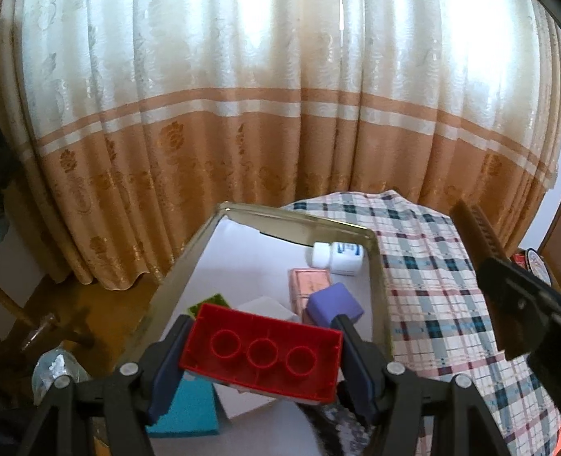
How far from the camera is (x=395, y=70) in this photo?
429mm

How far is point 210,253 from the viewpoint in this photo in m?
0.278

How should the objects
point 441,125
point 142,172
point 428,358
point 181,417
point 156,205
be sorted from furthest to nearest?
point 156,205
point 142,172
point 441,125
point 428,358
point 181,417

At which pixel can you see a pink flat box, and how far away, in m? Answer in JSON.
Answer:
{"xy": [308, 281], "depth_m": 0.249}

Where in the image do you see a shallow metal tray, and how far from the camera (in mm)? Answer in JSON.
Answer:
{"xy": [378, 270], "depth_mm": 244}

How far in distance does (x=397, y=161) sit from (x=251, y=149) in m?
0.359

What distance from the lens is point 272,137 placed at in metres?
0.573

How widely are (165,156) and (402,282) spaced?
58.7 cm

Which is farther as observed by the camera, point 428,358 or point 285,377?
point 428,358

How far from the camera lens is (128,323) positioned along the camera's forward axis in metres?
0.802

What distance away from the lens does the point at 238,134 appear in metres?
0.526

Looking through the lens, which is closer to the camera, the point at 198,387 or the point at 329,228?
the point at 198,387

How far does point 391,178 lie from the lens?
1.884 ft

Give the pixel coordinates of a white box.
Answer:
[266,309]

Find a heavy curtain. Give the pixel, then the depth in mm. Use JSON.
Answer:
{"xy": [269, 119], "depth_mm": 553}

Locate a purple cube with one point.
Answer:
[335, 309]

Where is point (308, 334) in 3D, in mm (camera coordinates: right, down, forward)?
(12, 43, 96)

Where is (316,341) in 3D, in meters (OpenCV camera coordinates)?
(0.016, 0.046, 0.095)

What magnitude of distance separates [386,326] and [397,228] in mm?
222

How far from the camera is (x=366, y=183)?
0.584 meters

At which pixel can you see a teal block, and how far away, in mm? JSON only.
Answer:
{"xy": [187, 410], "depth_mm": 122}

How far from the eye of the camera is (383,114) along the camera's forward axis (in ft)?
1.599

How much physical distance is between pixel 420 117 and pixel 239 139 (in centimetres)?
41.5
